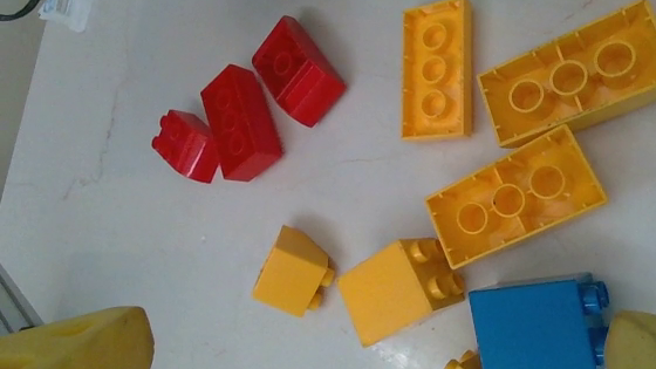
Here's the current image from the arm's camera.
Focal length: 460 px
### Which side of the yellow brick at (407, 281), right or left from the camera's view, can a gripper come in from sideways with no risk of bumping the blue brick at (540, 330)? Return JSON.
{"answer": "left"}

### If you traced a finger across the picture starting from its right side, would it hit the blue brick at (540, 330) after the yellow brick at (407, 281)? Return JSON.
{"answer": "no"}

